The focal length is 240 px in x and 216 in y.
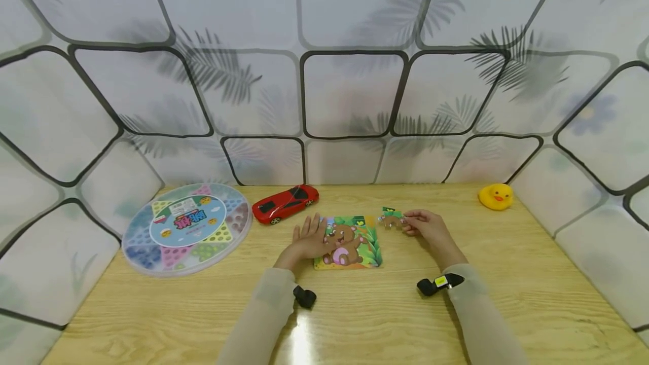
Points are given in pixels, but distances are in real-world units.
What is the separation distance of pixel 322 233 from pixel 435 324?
28.0 centimetres

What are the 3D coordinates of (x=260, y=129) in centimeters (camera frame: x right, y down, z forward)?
(-13.8, -12.8, 53.6)

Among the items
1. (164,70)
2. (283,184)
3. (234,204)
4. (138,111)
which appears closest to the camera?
(164,70)

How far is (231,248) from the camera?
20.84 inches

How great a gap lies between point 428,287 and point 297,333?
0.826 feet

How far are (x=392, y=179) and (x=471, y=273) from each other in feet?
1.047

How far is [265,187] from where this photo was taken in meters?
0.672

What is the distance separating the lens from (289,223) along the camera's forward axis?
588 millimetres

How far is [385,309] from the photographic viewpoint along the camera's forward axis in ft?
1.479

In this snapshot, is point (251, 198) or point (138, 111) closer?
point (138, 111)

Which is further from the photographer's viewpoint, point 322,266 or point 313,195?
point 313,195

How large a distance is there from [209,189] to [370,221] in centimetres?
42.8

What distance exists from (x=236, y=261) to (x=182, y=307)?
0.120 meters

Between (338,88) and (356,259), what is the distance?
15.27 inches

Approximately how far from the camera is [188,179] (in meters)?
0.656

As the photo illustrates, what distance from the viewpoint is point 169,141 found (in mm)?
547

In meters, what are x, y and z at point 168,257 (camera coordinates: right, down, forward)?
(-0.319, 0.172, 0.501)

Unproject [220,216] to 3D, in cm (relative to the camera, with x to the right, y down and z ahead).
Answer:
(-24.6, 9.2, 57.8)

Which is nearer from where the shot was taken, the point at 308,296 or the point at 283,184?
the point at 308,296

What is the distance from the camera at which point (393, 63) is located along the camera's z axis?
0.435 meters

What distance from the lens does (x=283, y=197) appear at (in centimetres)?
60.7

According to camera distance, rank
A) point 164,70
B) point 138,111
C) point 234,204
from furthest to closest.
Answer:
point 234,204
point 138,111
point 164,70

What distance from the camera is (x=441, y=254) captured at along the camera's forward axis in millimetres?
490
